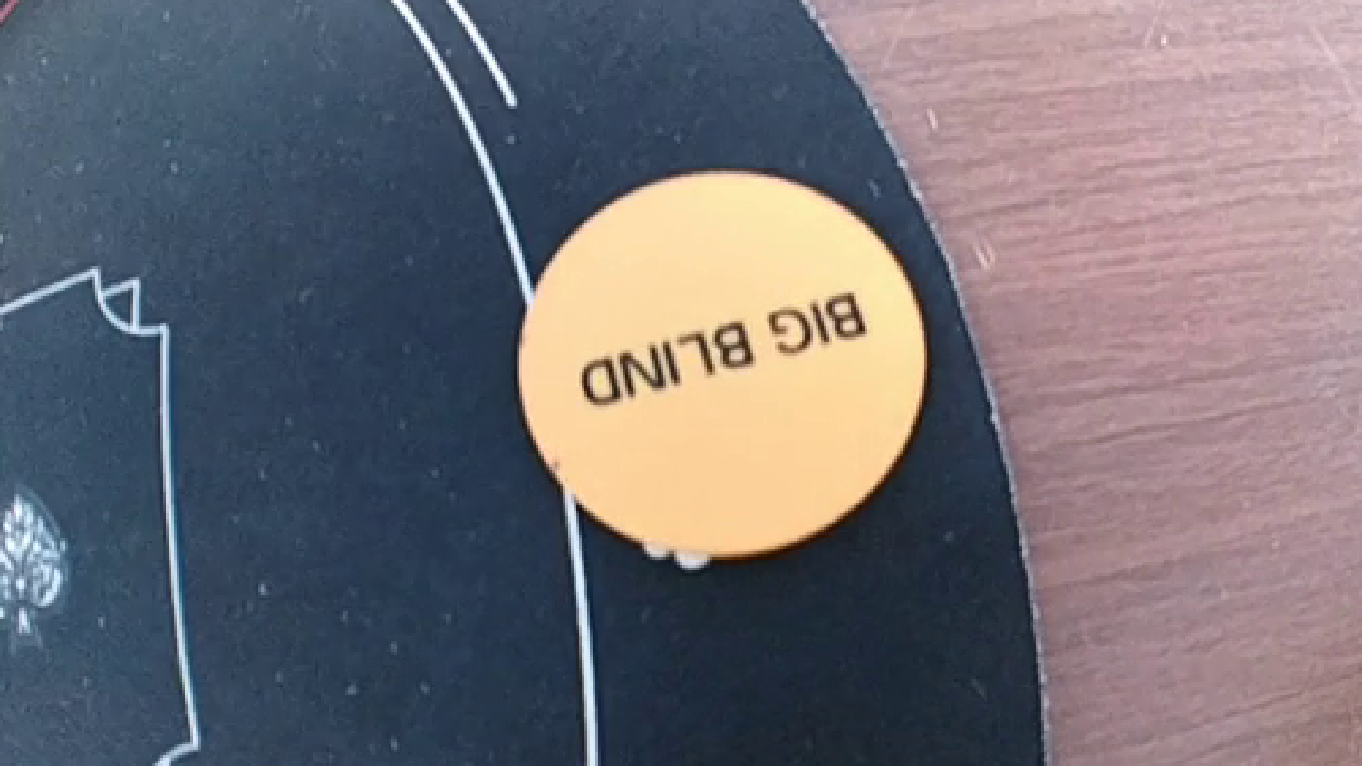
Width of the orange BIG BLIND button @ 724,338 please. 1.9 in
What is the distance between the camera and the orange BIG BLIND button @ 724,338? 4.3 in
